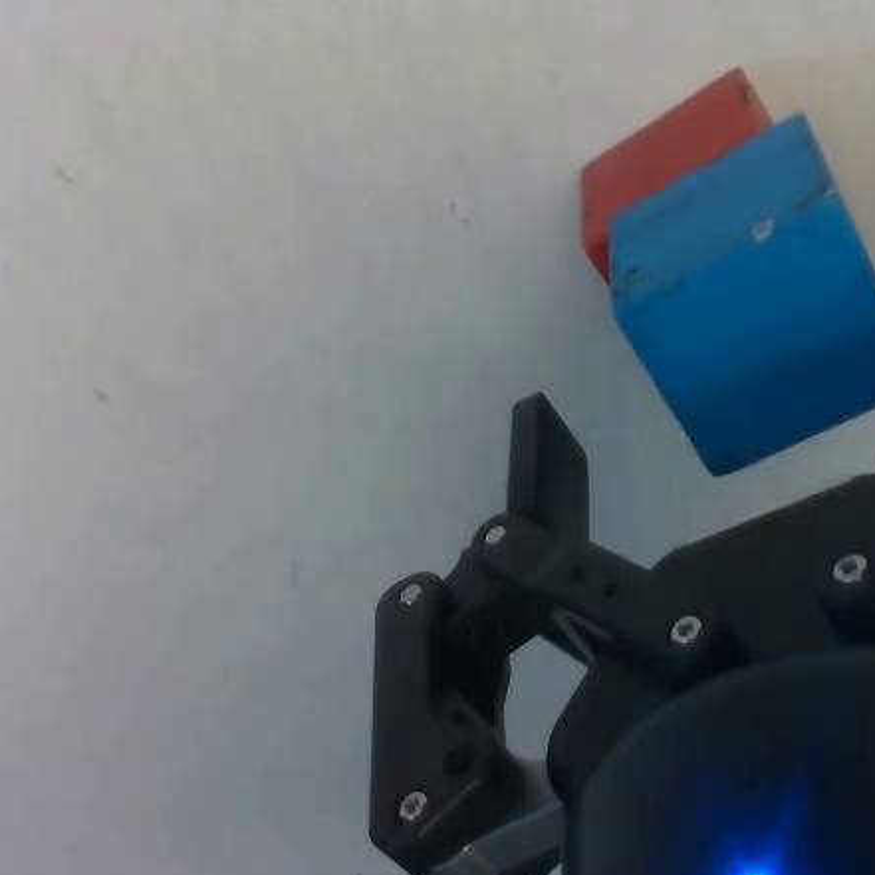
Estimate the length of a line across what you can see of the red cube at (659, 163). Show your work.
Physical size ≈ 5.7 cm
Opposite edges: (583, 237), (747, 79)
Size in pixels = √((747 - 583)² + (237 - 79)²) = 228 px
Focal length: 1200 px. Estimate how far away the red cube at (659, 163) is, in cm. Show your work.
Distance from the camera = focal length × physical size / size in pixels = 1200 × 5.7 / 228 = 30.0 cm
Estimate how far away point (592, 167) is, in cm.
32.0
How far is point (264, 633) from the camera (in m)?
0.429
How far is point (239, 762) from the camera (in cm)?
47.0
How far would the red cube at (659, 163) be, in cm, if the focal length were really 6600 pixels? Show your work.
Distance from the camera = focal length × physical size / size in pixels = 6600 × 5.7 / 228 = 165.0 cm
